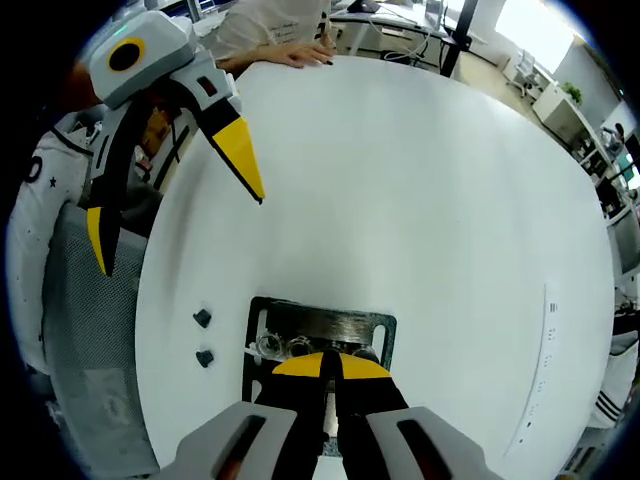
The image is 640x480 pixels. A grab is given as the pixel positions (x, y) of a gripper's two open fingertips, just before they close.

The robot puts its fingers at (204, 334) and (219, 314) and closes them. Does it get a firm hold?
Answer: No

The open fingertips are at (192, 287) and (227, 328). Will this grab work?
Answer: No

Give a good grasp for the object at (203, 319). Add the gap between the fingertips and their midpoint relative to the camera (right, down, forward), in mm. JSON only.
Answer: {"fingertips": [[188, 298], [222, 340]], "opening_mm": 62, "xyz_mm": [-132, 68, 188]}

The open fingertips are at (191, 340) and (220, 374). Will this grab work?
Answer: Yes

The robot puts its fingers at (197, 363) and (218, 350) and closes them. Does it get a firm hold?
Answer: Yes

